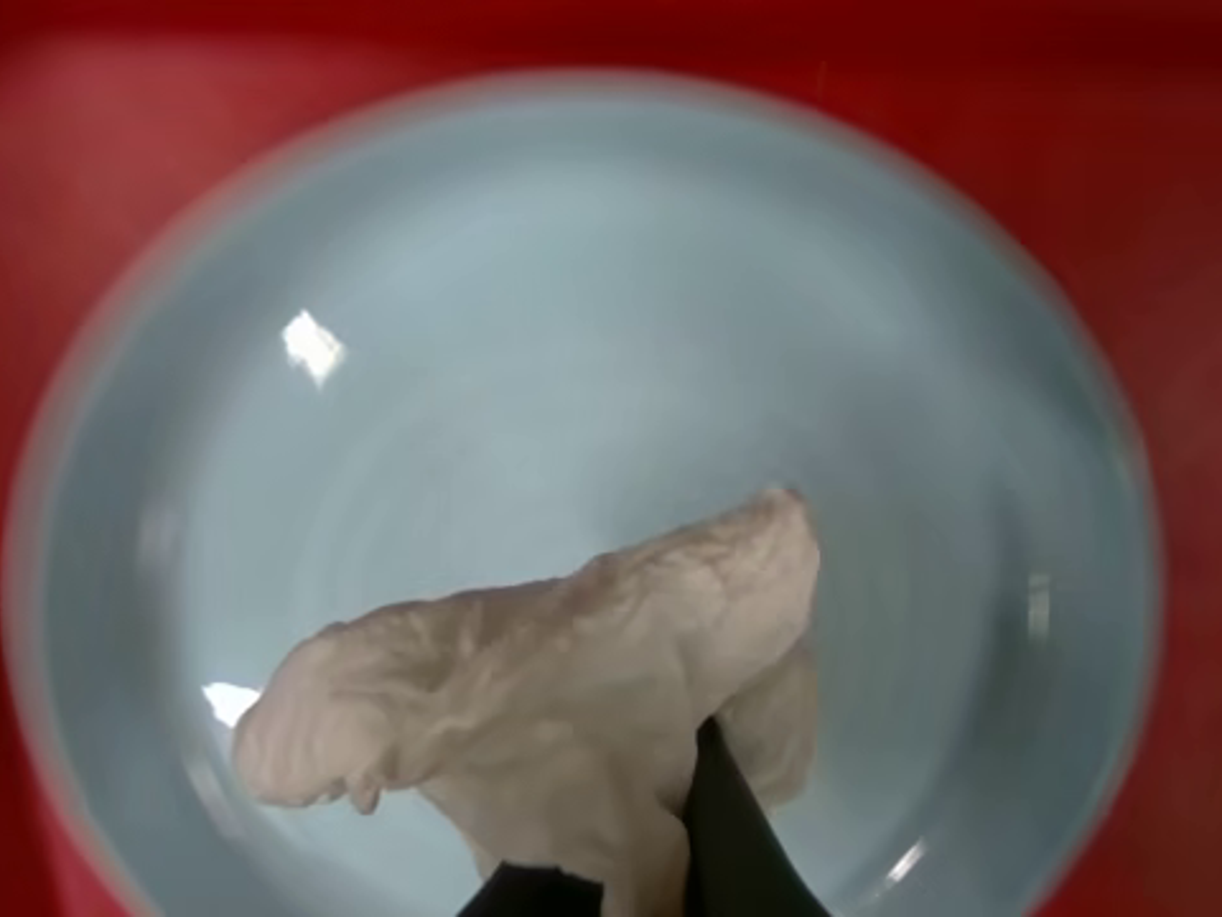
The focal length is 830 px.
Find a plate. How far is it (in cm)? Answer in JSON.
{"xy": [584, 301], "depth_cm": 12.9}
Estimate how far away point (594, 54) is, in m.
0.122
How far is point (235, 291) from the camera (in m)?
0.125
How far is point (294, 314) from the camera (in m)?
0.127
